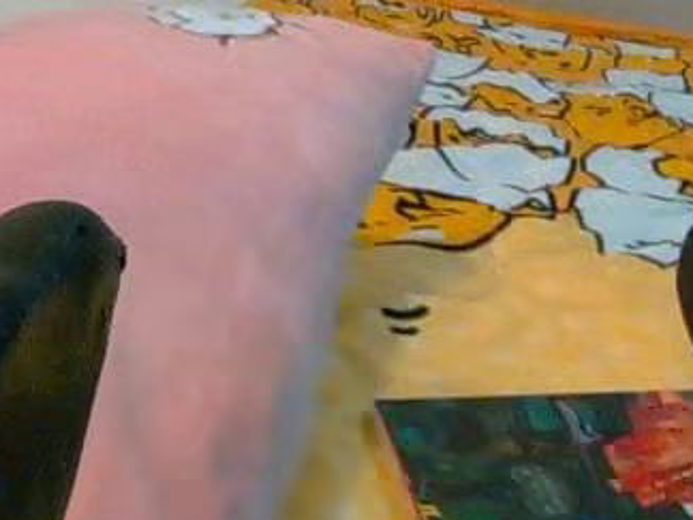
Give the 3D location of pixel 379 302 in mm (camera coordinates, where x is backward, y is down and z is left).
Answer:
(-464, 22, -17)

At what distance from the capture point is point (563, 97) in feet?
3.14

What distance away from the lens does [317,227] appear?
12.62 inches

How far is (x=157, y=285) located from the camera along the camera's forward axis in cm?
24.2

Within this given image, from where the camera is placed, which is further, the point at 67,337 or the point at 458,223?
the point at 458,223

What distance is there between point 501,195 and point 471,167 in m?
0.06

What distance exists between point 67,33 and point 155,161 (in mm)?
115

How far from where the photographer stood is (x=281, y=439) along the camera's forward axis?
0.879ft

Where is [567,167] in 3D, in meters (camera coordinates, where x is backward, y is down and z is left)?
(-0.745, -0.079, -0.191)

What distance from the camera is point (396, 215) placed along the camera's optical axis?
59.4 cm

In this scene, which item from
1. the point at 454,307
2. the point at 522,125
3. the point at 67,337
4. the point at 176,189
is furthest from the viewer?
the point at 522,125

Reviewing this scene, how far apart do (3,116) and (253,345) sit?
11.6 cm

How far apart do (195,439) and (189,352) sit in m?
0.03

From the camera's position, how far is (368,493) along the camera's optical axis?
0.34m

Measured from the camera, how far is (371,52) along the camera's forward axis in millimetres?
432

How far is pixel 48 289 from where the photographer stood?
0.262 ft

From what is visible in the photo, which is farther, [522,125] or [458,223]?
[522,125]

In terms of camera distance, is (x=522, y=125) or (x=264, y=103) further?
(x=522, y=125)

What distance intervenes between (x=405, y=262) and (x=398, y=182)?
14.0 centimetres

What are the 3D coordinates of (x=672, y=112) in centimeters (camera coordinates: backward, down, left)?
(-95.7, -16.5, -36.4)

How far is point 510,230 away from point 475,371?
0.657 ft

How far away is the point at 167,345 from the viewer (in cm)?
23.0

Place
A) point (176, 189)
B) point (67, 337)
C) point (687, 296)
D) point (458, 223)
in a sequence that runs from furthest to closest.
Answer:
point (458, 223) → point (176, 189) → point (687, 296) → point (67, 337)
